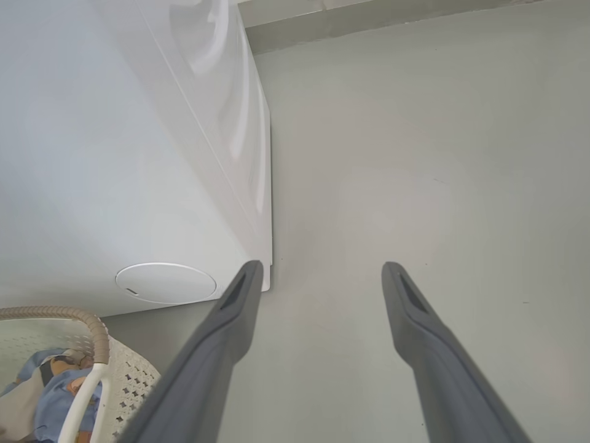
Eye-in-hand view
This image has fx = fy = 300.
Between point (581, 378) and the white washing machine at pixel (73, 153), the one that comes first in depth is the white washing machine at pixel (73, 153).
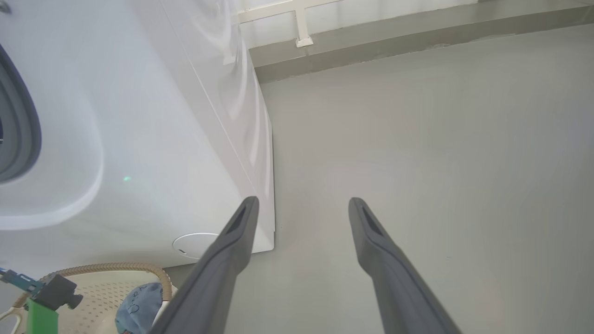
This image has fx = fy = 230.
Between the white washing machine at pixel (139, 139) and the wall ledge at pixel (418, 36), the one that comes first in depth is the white washing machine.
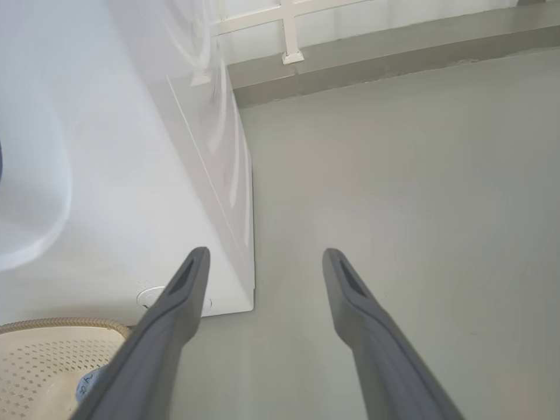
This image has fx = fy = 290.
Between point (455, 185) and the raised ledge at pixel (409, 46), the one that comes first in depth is point (455, 185).
